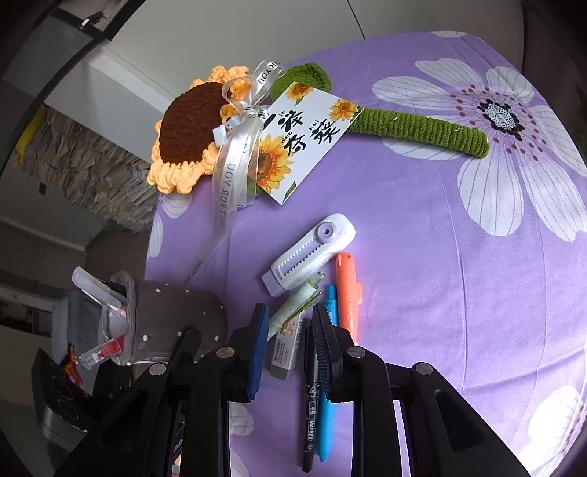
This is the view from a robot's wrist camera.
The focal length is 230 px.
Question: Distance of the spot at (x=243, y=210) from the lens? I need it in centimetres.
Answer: 22.2

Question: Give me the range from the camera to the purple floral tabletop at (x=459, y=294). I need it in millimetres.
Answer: 118

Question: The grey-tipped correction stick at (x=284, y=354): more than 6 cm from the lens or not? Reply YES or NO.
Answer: YES

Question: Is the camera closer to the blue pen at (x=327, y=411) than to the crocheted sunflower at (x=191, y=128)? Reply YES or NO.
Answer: YES

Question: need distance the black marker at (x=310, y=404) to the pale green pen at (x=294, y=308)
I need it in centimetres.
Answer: 7.3

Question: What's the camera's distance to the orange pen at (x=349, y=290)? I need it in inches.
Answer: 5.6

